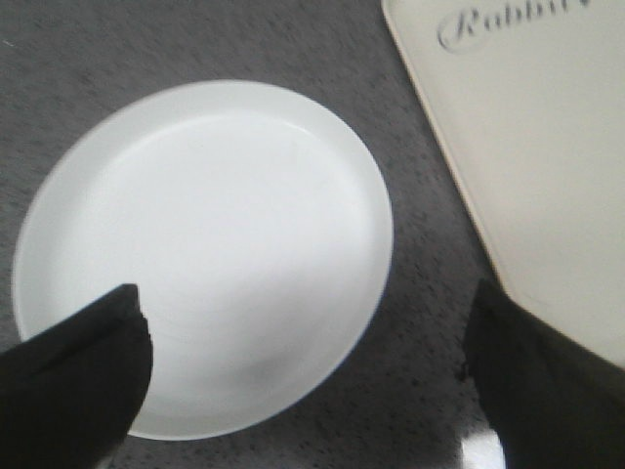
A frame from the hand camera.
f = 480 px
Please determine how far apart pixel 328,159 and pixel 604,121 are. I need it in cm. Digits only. 14.8
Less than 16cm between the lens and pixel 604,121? No
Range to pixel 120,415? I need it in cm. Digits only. 8.8
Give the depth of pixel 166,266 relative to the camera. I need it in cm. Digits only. 24.8
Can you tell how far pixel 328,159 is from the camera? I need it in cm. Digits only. 25.8
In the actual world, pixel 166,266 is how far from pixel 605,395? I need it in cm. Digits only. 21.6
